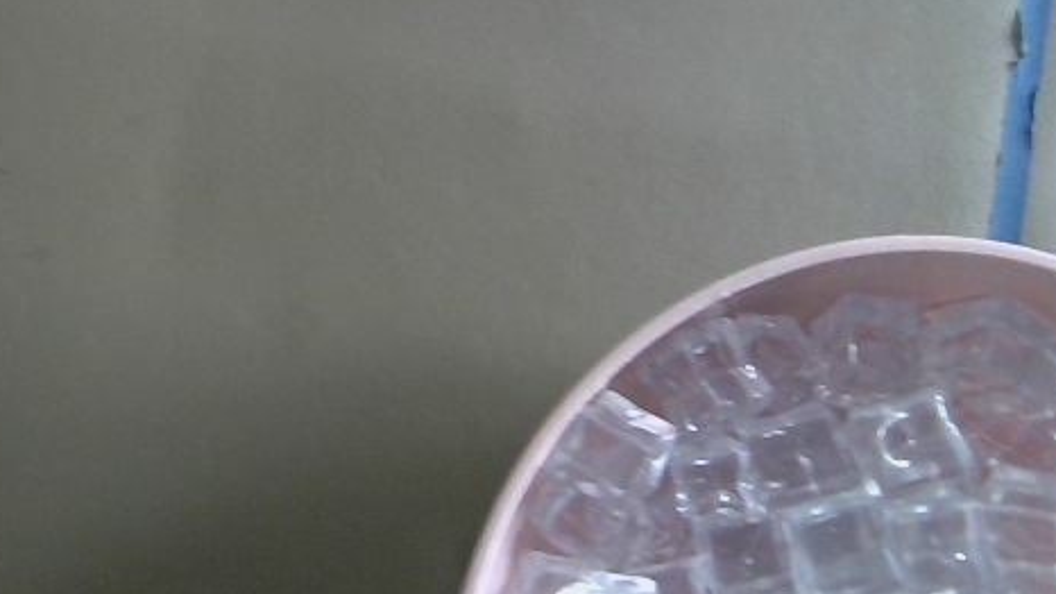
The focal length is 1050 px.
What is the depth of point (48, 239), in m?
0.32
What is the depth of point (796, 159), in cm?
32.8
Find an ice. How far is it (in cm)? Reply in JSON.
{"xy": [869, 334], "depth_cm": 27.1}
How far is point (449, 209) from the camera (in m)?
0.32
